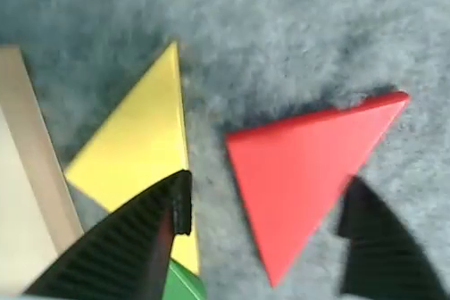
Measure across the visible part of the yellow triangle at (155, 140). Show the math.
Real span ≈ 3.6 cm
Endpoints: (117, 107), (188, 168)
Span in pixels = √((188 - 117)² + (168 - 107)²) = 94 px
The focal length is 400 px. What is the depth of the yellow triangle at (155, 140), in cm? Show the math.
Distance = focal length · real span / span in pixels = 400 · 3.6 / 94 = 15.3 cm
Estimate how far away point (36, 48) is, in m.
0.154
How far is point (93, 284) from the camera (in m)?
0.080
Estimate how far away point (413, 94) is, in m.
0.151
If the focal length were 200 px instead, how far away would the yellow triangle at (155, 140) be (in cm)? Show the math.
Distance = focal length · real span / span in pixels = 200 · 3.6 / 94 = 7.7 cm
